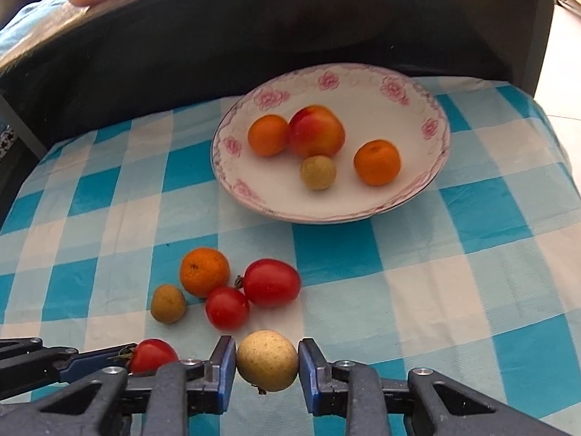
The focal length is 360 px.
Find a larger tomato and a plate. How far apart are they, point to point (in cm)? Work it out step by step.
Larger tomato: at (270, 281), depth ≈ 21.1 cm
Plate: at (377, 102), depth ≈ 27.8 cm
Difference across the image ≈ 17.8 cm
Depth difference = 27.8 − 21.1 = 6.7 cm
Total distance = √(difference across the image² + depth difference²) = √(17.8² + 6.7²) = 19.0 cm
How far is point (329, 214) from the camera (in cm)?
23.4
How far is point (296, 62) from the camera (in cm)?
30.5
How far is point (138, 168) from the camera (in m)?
0.33
